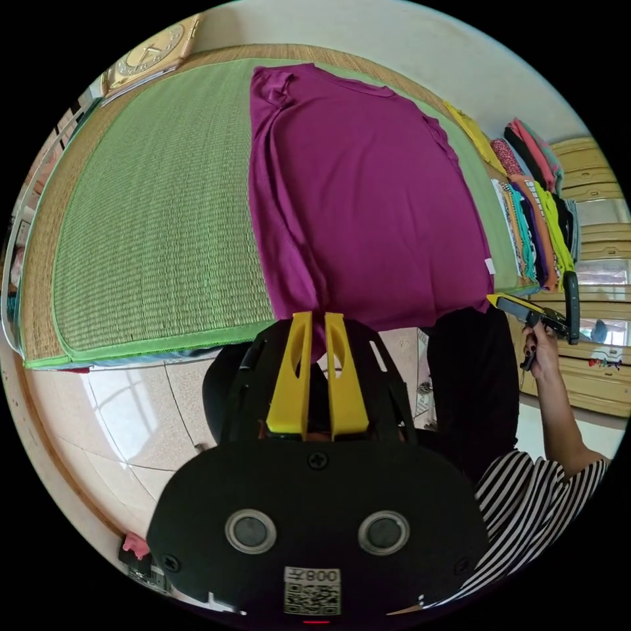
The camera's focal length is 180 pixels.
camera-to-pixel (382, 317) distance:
0.213 meters.
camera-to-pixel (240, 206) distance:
0.168 meters.
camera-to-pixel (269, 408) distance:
0.067 meters.
